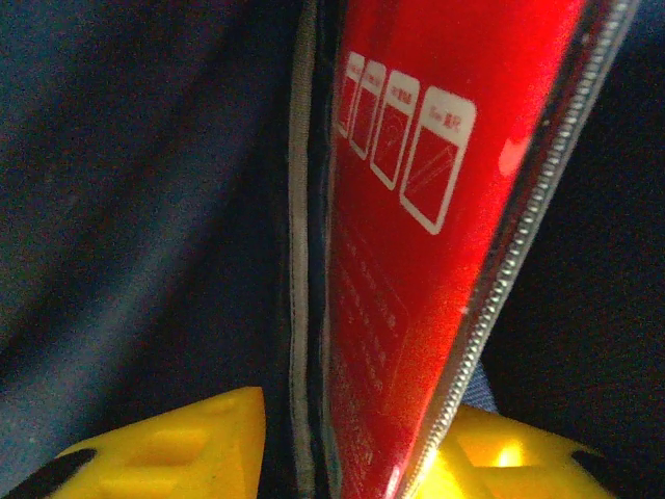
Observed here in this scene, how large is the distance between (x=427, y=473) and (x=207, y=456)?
0.035 meters

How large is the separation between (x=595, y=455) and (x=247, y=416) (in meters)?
0.060

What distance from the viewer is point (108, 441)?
0.067m

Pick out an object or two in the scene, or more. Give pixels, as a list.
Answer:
- flat red packet (416,260)

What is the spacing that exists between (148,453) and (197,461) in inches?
0.47

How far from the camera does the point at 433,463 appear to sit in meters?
0.067

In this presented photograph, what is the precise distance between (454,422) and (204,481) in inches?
1.70

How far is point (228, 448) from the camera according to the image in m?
0.067

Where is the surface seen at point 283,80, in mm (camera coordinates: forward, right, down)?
(130, -16, -55)

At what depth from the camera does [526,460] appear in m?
0.066

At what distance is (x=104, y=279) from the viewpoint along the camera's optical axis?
0.116 meters

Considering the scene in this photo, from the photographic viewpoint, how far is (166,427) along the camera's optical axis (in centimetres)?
7.2

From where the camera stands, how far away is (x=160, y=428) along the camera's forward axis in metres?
0.072

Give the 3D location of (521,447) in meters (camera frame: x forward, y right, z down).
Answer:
(0.068, 0.032, 0.033)

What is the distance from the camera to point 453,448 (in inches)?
2.57
